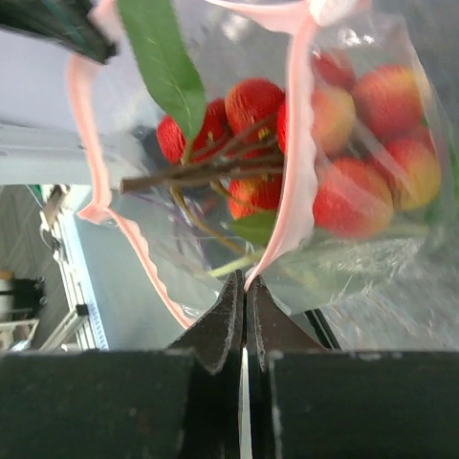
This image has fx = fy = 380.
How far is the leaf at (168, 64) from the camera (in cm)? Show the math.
True span ≈ 2.3 cm
Edge pixels: (142, 74), (188, 57)
Apparent span = sqrt((188 - 142)^2 + (74 - 57)^2) = 49 px
Depth = focal length * true span / apparent span = 380 * 2.3 / 49 = 17.8 cm
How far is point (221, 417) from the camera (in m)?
0.06
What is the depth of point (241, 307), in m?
0.11
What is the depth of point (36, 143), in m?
0.40
